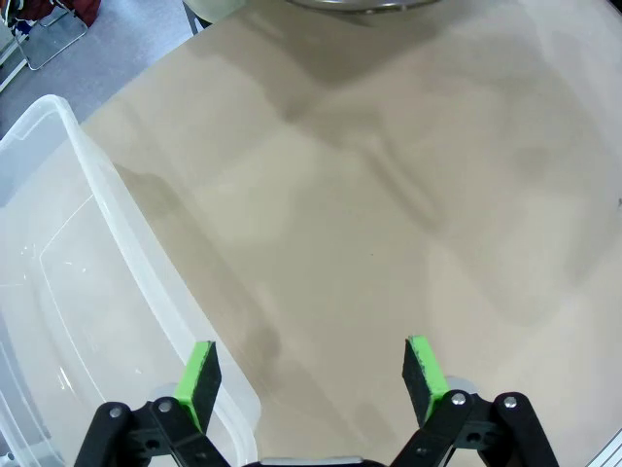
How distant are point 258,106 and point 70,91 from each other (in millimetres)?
1889

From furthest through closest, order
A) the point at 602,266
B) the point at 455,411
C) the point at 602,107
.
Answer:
the point at 602,107 → the point at 602,266 → the point at 455,411

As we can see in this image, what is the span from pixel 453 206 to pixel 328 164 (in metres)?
0.105

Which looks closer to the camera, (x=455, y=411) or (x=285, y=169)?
(x=455, y=411)

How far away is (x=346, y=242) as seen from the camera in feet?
0.867

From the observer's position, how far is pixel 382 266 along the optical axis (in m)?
0.258

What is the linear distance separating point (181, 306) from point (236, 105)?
0.595 feet

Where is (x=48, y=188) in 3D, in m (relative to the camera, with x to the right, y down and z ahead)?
(-0.274, -0.052, 0.291)

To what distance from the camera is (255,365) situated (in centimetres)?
25.5

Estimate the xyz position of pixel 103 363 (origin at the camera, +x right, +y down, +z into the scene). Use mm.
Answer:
(-192, 116, 270)

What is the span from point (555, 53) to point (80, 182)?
520mm

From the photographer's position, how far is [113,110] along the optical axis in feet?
1.050

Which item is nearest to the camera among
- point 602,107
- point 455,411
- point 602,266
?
point 455,411

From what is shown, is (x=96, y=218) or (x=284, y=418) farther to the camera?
(x=96, y=218)

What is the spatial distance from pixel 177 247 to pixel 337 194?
140 millimetres

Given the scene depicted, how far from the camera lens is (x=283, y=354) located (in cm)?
25.4

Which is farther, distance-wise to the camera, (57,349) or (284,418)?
(57,349)

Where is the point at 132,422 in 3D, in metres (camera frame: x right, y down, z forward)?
(-0.054, 0.056, 0.086)

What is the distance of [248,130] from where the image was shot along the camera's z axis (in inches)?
11.48

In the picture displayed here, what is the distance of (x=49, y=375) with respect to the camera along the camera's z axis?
0.898 feet

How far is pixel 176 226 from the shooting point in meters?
0.284

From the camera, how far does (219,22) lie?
12.73 inches

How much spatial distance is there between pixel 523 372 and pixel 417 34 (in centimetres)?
31.8
